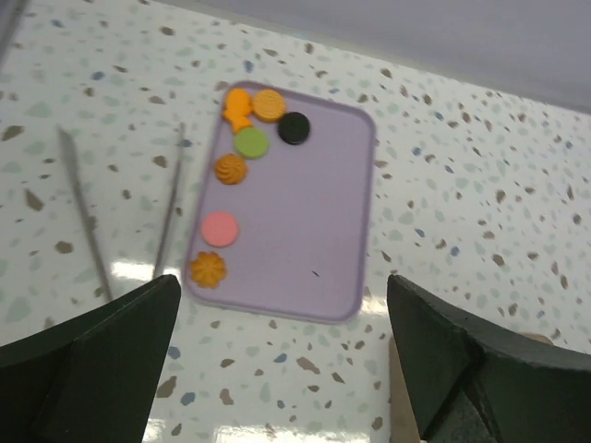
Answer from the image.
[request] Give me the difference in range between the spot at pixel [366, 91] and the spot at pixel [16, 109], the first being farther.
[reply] Approximately 11.8 cm.
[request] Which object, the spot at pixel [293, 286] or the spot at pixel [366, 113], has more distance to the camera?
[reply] The spot at pixel [366, 113].
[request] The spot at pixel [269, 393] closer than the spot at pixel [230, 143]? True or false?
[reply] True.
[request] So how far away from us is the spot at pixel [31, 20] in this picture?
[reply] Approximately 46.8 cm.
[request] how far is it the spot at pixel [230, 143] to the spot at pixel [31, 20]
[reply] Approximately 30.5 cm.
